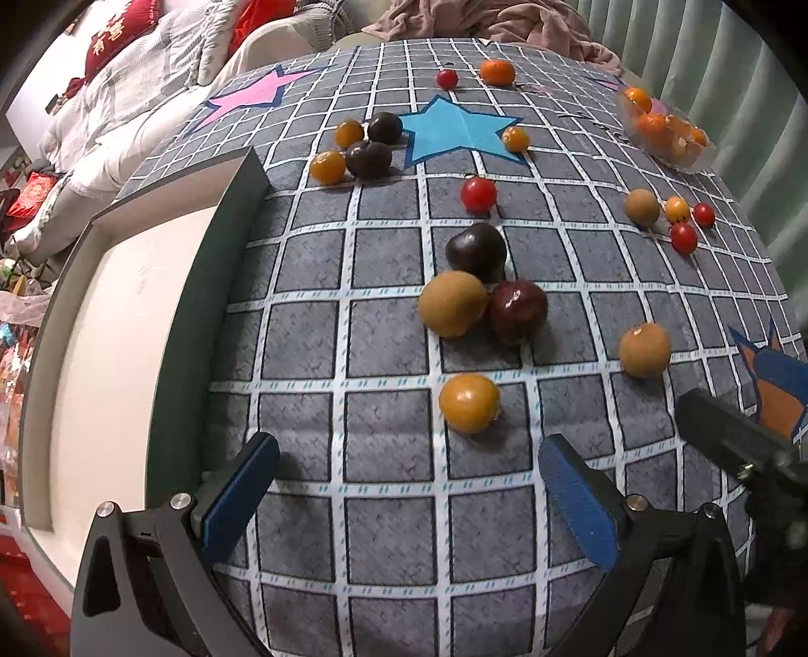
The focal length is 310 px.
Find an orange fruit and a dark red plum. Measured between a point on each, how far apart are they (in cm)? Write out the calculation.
Orange fruit: pixel (469, 403), depth ≈ 10.4 cm
Dark red plum: pixel (518, 311), depth ≈ 11.3 cm
Difference in the image plane ≈ 3.9 cm
Depth difference = 11.3 - 10.4 = 0.9 cm
Total distance = √(difference in the image plane² + depth difference²) = √(3.9² + 0.9²) = 4.0 cm
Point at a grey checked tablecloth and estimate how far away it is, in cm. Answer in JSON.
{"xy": [383, 530], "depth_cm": 10.3}
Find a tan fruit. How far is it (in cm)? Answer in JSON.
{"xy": [451, 301], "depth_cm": 11.4}
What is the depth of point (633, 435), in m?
0.109
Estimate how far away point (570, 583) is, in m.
0.087
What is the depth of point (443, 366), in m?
0.127
